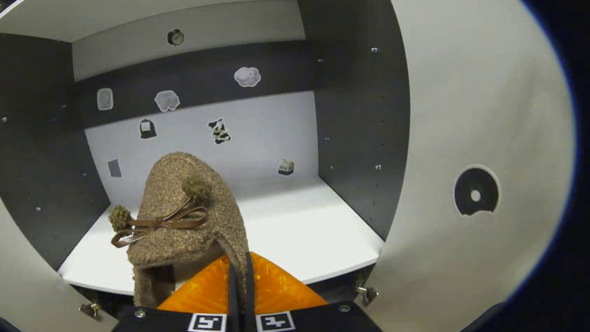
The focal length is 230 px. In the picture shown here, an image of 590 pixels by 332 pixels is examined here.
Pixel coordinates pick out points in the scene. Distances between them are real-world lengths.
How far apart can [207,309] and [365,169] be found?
0.301 meters

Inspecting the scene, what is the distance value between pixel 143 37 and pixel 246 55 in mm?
221

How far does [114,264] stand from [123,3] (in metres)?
0.501

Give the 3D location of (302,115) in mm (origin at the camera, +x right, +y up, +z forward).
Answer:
(18, 119, 463)

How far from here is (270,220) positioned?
382 millimetres

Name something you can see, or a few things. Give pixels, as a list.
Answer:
- brown fuzzy shoe (183,219)

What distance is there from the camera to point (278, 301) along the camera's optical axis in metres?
0.091

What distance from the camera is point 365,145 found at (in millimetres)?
321

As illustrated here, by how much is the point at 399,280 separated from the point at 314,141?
36.0 centimetres

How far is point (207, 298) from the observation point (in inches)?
3.45

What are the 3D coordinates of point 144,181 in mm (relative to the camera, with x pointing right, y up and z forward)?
(-334, -49, 420)

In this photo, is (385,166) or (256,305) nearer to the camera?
(256,305)

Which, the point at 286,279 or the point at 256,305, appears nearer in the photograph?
the point at 256,305

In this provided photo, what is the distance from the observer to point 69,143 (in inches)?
10.56

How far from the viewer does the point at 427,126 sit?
0.183 m

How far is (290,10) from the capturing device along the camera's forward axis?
361 mm

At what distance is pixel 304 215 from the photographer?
394 millimetres

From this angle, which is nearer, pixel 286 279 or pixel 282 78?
pixel 286 279
